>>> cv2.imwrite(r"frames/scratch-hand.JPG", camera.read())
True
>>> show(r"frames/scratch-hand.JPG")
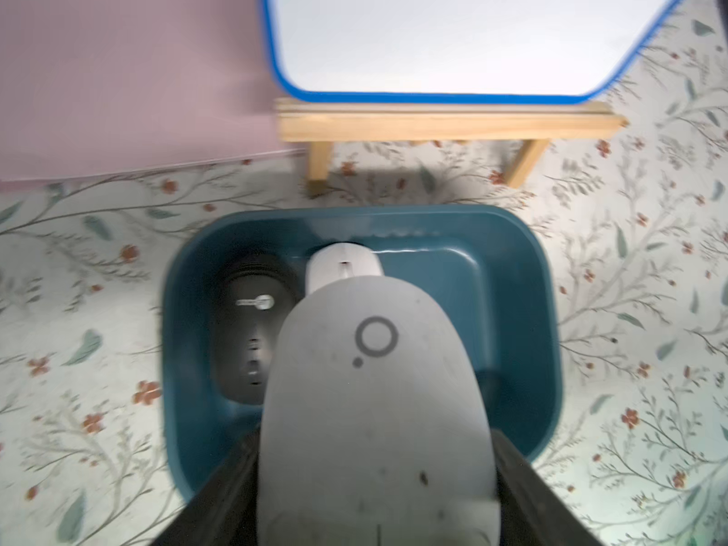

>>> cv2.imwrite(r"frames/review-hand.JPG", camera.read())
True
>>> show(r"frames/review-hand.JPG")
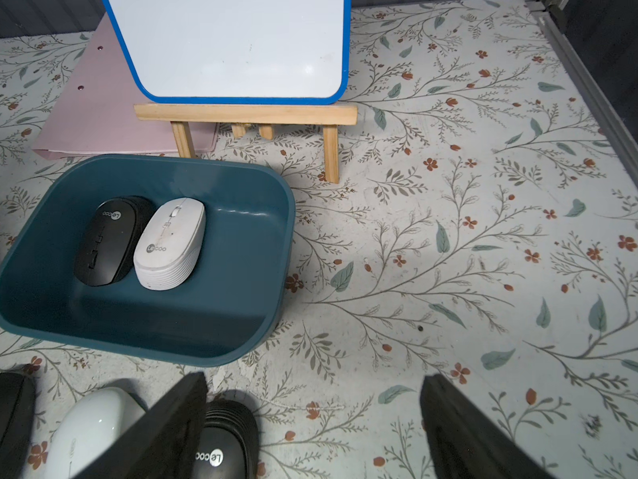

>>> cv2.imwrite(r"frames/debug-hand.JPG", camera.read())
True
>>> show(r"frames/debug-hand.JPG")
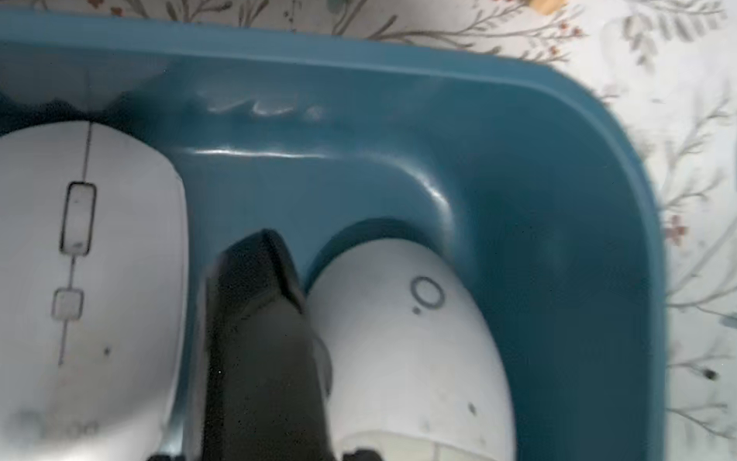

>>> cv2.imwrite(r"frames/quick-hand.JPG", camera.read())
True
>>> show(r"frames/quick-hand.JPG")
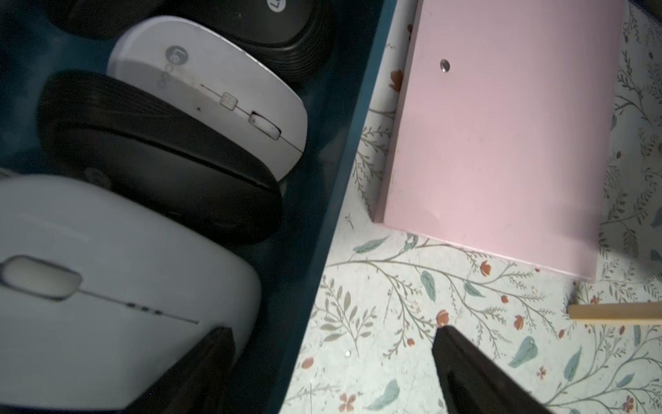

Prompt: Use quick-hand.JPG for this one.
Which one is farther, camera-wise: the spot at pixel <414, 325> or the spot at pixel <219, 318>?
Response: spot at pixel <414, 325>

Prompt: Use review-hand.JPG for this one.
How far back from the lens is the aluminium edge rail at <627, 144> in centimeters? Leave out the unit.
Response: 34.4

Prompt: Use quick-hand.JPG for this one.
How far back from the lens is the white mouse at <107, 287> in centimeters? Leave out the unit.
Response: 6.9

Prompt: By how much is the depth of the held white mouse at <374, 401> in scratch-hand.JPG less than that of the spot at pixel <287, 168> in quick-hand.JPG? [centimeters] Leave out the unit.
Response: 5.0

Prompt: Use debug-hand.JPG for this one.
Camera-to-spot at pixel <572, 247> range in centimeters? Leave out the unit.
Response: 15.5

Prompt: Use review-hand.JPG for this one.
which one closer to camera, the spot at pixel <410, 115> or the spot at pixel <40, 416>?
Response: spot at pixel <40, 416>

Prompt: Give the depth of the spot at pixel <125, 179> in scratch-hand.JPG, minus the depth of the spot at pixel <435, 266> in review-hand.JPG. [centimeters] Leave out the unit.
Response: -4.8

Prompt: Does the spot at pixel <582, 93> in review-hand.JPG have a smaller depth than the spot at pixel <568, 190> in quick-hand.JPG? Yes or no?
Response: no

